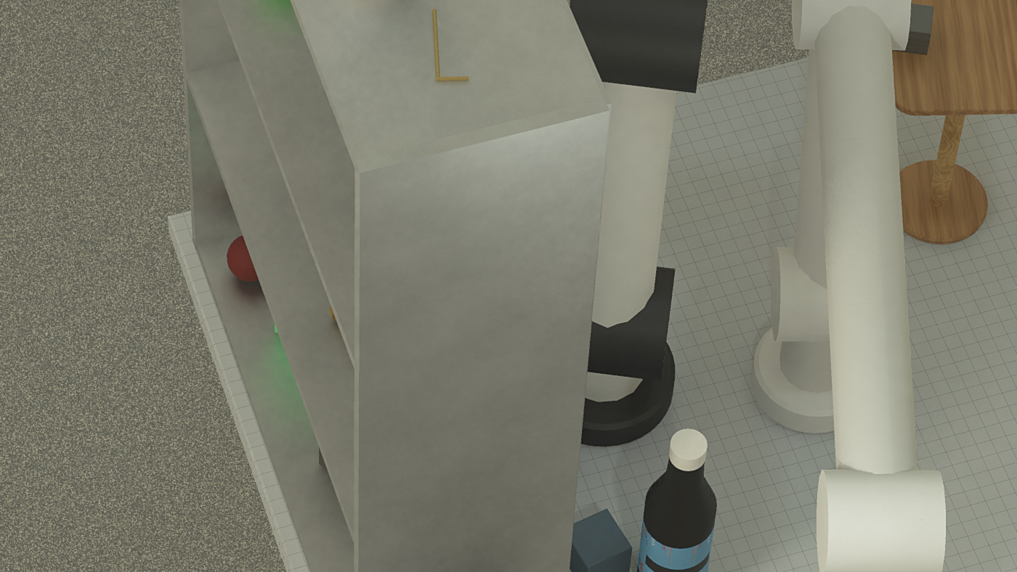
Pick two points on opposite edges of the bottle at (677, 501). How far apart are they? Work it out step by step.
Physical size ≈ 6.0 cm
Edge pixels: (645, 498), (716, 506)
Apparent size = √((716 - 645)² + (506 - 498)²) = 71 px
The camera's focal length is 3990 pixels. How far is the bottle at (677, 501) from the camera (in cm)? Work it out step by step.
Depth = focal length × physical size / apparent size = 3990 × 6.0 / 71 = 337.2 cm
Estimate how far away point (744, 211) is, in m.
3.662
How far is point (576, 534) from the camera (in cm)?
341.0
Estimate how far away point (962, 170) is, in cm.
368.6
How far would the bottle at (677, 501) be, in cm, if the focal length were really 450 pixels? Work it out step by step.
Depth = focal length × physical size / apparent size = 450 × 6.0 / 71 = 38.0 cm
